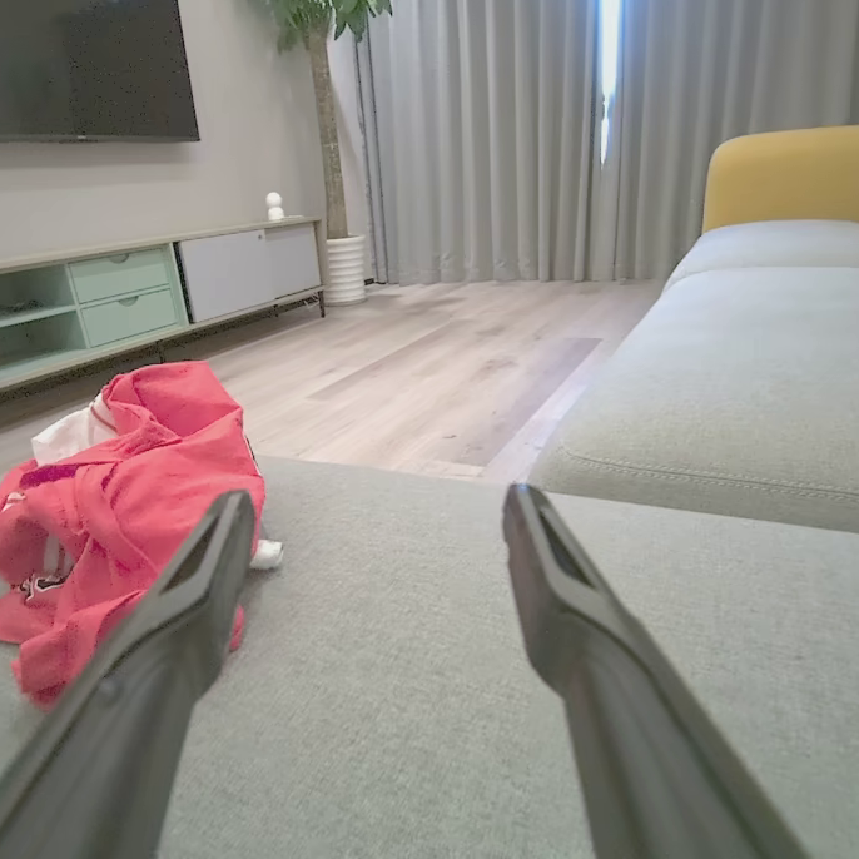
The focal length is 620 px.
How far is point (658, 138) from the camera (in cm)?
307.1
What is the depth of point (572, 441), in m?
0.619
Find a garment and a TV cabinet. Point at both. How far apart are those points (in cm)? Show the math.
Garment: at (119, 509), depth ≈ 33.1 cm
TV cabinet: at (68, 307), depth ≈ 203.5 cm
Offset across the image ≈ 101.6 cm
Depth offset = 203.5 − 33.1 = 170.4 cm
Straight-line distance = √(offset across the image² + depth offset²) = √(101.6² + 170.4²) = 198.4 cm
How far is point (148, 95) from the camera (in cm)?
242.7
